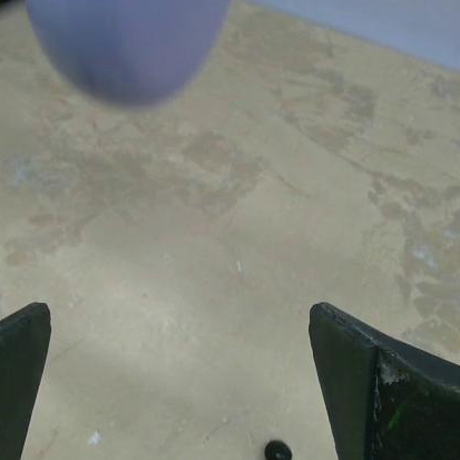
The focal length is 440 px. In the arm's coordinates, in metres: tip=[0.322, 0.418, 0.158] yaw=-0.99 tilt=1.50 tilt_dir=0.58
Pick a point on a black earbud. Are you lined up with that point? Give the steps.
Black earbud: pixel (277, 454)
Spot straight below the gripper: (178, 312)
Error right in the image ≈ 0.052 m
Error up in the image ≈ -0.020 m
Image right, in the arm's axes = (cos(yaw), sin(yaw)) = (cos(-0.99), sin(-0.99)) = (0.549, -0.836)
Image up, in the arm's axes = (-sin(yaw), cos(yaw)) = (0.836, 0.549)
Move = error right · image right + error up · image up = 0.052 · (0.549, -0.836) + (-0.020) · (0.836, 0.549) = (0.012, -0.054) m
Goal = tip + move = (0.322, 0.418) + (0.012, -0.054) = (0.334, 0.364) m
Length of the move = √(0.012² + (-0.054)²) = 0.055 m
Lined up (within 0.02 m)? 0.055 ≥ 0.02, so no
